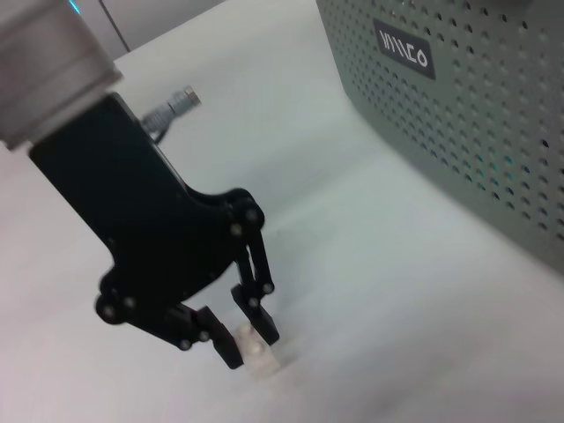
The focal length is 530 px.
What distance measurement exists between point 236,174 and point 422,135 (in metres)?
0.168

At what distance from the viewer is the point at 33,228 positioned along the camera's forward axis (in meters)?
0.486

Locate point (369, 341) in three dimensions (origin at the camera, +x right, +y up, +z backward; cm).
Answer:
(4.5, -6.9, -29.0)

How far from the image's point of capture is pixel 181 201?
211mm

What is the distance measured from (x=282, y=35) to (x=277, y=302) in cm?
36.4

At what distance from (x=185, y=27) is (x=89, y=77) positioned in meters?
0.560

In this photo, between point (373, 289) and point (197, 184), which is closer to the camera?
point (373, 289)

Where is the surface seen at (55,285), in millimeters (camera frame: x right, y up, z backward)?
(-180, -55, -417)

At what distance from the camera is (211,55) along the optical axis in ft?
2.029

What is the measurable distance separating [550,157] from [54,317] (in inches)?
13.38

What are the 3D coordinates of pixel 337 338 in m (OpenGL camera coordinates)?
(0.028, -0.069, -0.298)

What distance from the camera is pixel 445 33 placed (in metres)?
0.242

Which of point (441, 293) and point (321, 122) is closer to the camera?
point (441, 293)

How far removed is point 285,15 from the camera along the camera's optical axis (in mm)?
629

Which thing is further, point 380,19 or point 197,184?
point 197,184

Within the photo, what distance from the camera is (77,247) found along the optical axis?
1.451 feet

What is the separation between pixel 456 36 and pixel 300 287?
170mm

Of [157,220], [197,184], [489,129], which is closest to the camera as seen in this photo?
[157,220]

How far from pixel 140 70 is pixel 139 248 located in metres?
0.497

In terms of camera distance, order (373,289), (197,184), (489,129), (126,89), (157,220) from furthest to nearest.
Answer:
(126,89), (197,184), (373,289), (489,129), (157,220)

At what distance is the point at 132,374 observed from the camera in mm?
329

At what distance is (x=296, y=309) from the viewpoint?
321mm

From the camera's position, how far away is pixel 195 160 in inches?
18.67
